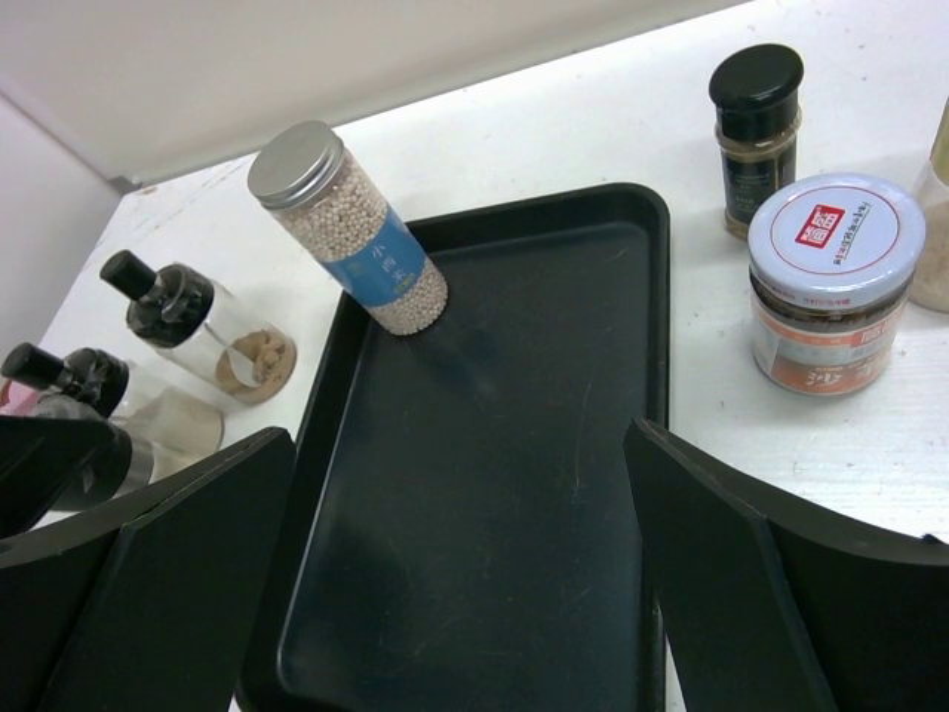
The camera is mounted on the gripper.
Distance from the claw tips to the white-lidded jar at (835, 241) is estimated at 17.8 cm.
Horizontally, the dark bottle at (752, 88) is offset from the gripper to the right.
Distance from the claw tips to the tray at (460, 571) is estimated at 20.1 cm.
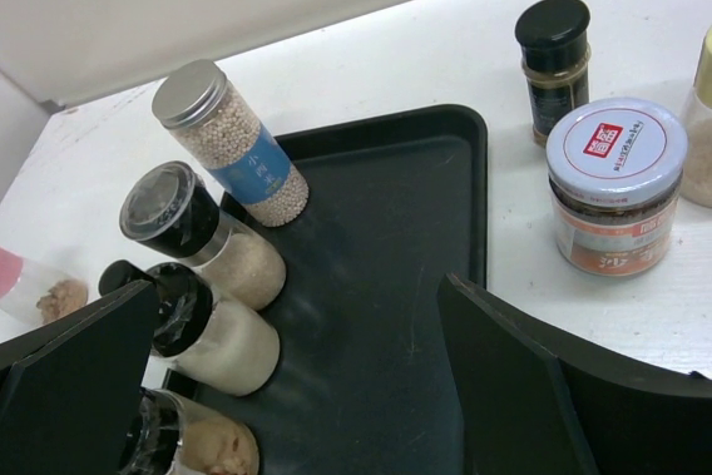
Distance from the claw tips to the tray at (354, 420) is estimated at 21.0 cm.
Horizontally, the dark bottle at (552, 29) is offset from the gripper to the right.
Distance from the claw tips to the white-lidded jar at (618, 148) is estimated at 19.0 cm.
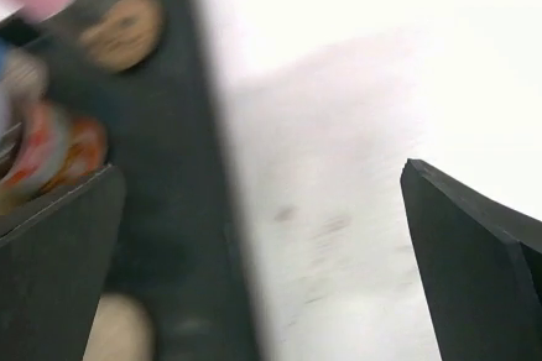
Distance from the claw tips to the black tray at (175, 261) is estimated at 17.6 cm.
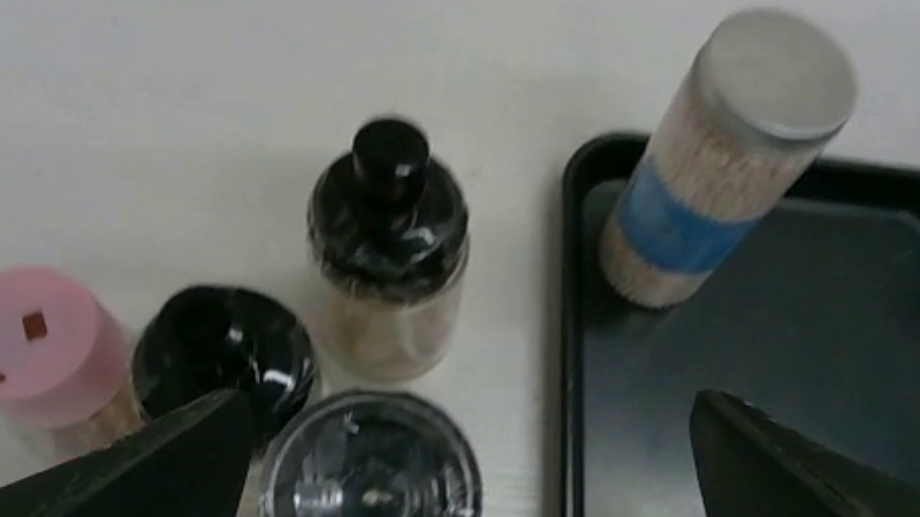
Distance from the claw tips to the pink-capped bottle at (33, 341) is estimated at 17.3 cm.
